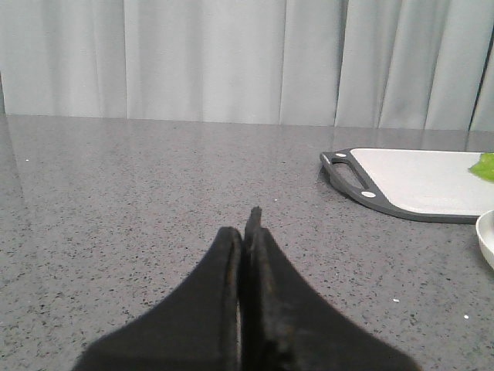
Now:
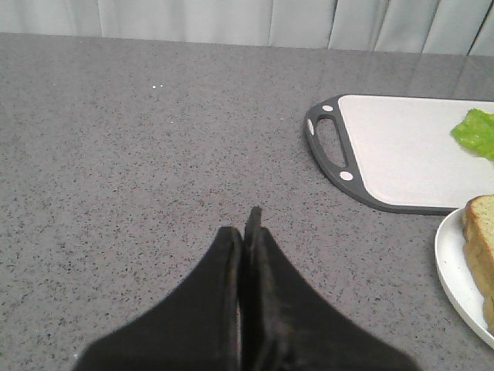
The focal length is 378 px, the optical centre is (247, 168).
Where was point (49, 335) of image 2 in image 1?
[40, 305]
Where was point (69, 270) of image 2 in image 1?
[72, 256]
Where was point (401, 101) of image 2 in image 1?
[413, 152]
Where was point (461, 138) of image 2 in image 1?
[480, 173]
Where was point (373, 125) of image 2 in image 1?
[389, 165]
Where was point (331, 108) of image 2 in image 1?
[344, 155]
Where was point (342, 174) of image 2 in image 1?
[363, 193]
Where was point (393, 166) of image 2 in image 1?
[415, 189]
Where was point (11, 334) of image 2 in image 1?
out of view
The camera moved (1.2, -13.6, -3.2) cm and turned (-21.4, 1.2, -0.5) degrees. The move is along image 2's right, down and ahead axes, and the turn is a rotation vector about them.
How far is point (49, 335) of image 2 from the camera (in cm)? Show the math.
Same point in image 1: (40, 305)
Lens distortion: small
Without the rotation = (40, 305) rotated by (21.4, -1.2, 0.5) degrees = (42, 157)
Parallax in y = 157 - 335 = -178 px
Pixels from centre = 157 - 168 = -11 px
Depth = (focal length * move down - pixels from centre * move ahead) / parallax = (378 * (-13.6) - (-11) * (-3.2)) / (-178) = (-5140.8 - 35.2) / (-178) = -5176 / (-178) = 29.1 cm
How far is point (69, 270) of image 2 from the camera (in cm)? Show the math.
Same point in image 1: (72, 256)
Lens distortion: small
Without the rotation = (72, 256) rotated by (21.4, -1.2, 0.5) degrees = (65, 111)
Parallax in y = 111 - 270 = -159 px
Pixels from centre = 111 - 168 = -57 px
Depth = (focal length * move down - pixels from centre * move ahead) / parallax = (378 * (-13.6) - (-57) * (-3.2)) / (-159) = (-5140.8 - 182.4) / (-159) = -5323.2 / (-159) = 33.5 cm
